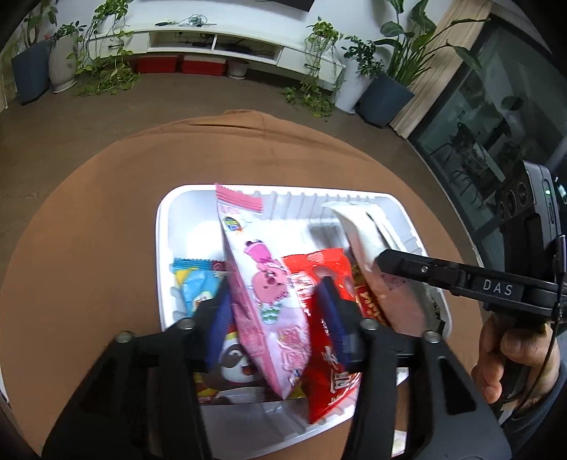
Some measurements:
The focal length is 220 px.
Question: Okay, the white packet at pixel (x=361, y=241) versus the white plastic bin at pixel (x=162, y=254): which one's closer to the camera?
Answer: The white plastic bin.

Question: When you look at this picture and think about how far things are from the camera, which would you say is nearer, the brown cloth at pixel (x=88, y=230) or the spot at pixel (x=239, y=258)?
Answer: The spot at pixel (x=239, y=258).

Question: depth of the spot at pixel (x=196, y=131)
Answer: 27.1 cm.

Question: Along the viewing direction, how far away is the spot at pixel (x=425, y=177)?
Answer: 195.1 cm.

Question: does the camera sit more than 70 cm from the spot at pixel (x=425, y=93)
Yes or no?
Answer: Yes.

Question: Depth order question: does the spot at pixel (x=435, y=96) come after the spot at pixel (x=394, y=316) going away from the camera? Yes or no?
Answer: Yes.

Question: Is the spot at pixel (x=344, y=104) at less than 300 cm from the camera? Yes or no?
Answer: Yes.

